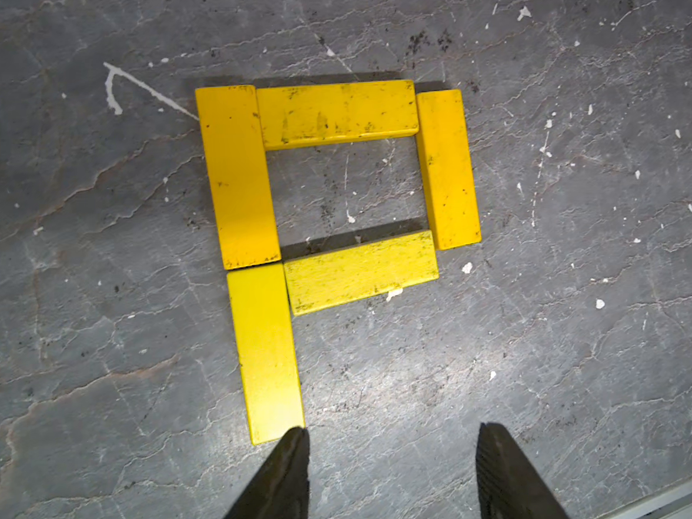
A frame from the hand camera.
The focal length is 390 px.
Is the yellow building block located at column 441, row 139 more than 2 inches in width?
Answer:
no
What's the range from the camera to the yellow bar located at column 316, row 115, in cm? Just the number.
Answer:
21.9
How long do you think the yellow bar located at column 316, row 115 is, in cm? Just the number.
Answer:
8.8
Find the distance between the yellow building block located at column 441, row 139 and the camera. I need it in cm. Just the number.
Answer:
23.9
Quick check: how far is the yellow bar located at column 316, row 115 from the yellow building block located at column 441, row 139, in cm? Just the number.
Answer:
7.5
